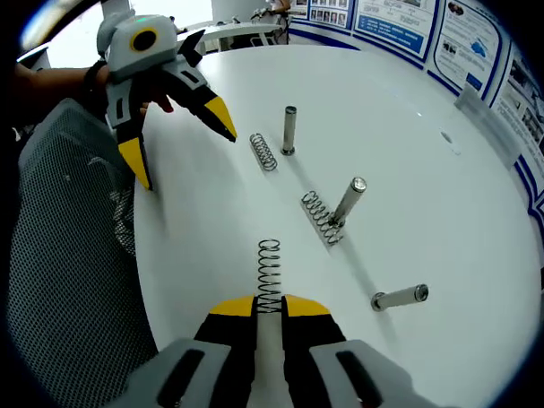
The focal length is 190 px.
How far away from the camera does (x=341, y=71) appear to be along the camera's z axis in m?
0.399

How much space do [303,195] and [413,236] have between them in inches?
5.15

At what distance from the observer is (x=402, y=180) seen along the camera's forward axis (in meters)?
0.198

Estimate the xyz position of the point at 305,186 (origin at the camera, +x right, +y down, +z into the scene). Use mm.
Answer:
(34, -18, 189)

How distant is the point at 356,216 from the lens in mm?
172

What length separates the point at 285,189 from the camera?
0.612 ft

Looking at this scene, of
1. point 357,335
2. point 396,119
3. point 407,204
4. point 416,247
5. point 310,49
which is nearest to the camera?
point 357,335

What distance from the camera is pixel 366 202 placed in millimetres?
180

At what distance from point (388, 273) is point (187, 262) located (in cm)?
18.0

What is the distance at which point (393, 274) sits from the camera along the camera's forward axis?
14.0 cm

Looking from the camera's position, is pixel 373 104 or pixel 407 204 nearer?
pixel 407 204

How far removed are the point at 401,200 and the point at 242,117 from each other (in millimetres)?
239

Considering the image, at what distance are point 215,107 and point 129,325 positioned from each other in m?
0.222

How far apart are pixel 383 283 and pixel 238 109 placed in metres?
0.295

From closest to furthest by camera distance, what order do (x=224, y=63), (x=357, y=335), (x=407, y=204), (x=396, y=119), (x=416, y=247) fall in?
(x=357, y=335)
(x=416, y=247)
(x=407, y=204)
(x=396, y=119)
(x=224, y=63)

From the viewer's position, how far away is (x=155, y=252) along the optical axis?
0.150 meters

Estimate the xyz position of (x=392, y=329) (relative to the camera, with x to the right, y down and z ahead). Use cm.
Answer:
(10.7, 10.9, 11.3)

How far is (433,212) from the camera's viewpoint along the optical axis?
17.5cm

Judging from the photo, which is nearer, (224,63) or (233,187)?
(233,187)

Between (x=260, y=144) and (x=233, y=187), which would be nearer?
(x=233, y=187)

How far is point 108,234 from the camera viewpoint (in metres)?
0.149

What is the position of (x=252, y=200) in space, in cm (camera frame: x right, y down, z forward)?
(-1.9, -0.3, 18.0)

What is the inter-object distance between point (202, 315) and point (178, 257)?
0.055 m
